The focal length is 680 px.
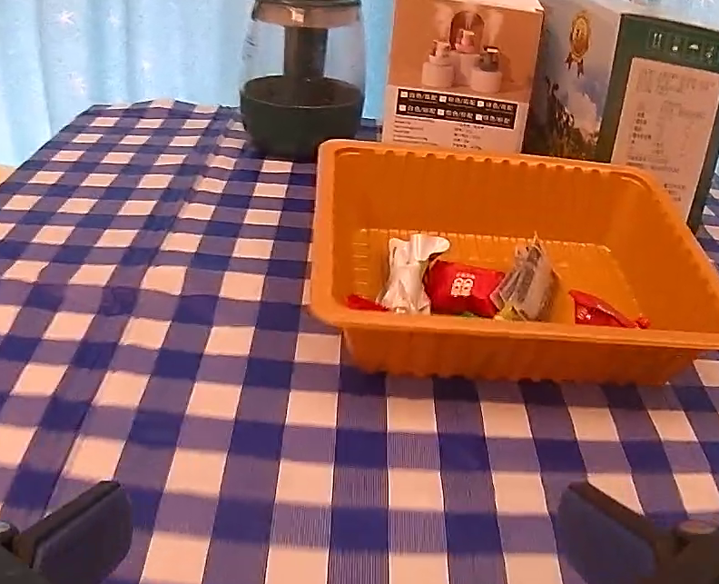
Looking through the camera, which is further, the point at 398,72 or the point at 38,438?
the point at 398,72

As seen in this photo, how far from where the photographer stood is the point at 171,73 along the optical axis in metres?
1.00

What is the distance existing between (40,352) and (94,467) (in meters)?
0.11

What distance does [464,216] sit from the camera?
0.54 meters

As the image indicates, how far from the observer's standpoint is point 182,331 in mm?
427

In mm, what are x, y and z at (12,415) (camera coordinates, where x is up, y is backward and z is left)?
(-69, -349, 199)

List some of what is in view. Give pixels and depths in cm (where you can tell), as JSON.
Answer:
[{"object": "white wrapper", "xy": [406, 272], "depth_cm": 45.4}, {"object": "green box", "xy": [645, 104], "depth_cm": 51.5}, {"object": "white box", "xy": [464, 62], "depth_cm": 58.3}, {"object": "dark glass jar", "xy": [303, 67]}, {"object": "red packet", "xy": [458, 286], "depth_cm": 44.9}, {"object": "small red candy", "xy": [605, 312], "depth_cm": 39.8}]

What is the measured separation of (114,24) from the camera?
0.98m

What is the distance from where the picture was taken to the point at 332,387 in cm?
39.8

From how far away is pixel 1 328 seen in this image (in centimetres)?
41.0

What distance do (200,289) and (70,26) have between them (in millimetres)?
757

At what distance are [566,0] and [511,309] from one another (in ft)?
1.11

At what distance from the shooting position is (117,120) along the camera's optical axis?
74.1 centimetres

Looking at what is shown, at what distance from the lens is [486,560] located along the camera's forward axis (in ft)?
0.99

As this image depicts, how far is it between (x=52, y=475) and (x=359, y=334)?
7.31 inches

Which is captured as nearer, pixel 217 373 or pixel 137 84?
pixel 217 373

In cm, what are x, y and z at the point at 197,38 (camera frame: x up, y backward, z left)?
(38.5, -95.6, 24.3)

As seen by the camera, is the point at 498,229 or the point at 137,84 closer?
the point at 498,229
